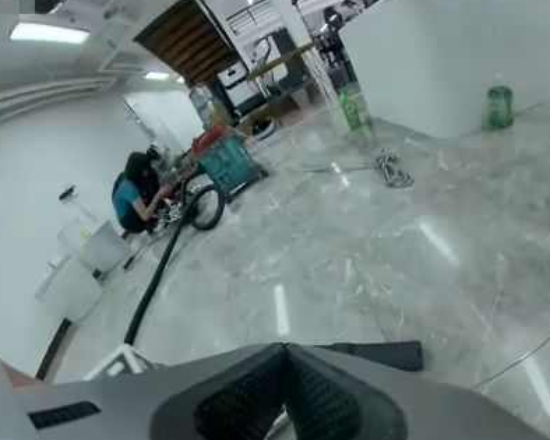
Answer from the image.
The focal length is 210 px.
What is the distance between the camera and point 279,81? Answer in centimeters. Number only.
339.4
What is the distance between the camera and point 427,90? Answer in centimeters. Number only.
61.4
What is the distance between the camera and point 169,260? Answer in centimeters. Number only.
115.8
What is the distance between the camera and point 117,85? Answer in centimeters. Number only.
367.3
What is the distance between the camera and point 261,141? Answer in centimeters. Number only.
235.2
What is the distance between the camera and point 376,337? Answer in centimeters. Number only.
33.1
